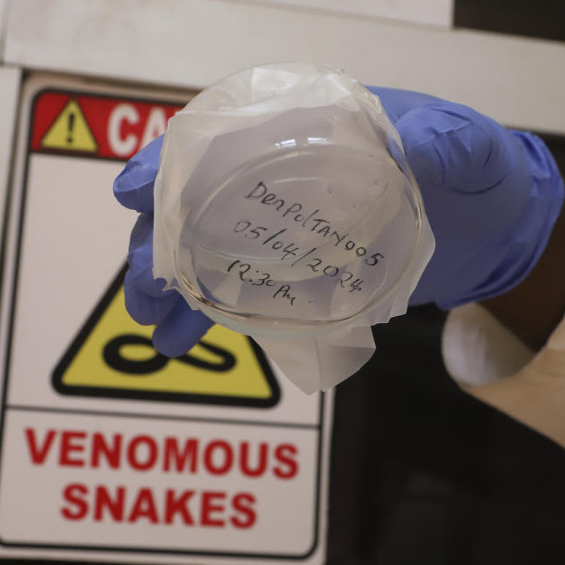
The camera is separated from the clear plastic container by 0.286 meters.
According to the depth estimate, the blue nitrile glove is 0.367 meters from the camera.
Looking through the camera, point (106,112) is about 0.507 meters away.
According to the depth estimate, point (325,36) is 0.522 meters from the camera.
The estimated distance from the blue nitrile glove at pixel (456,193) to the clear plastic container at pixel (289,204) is 0.107 meters.
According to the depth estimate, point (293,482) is 0.498 meters from the camera.
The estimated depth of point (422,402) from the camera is 0.533 meters.
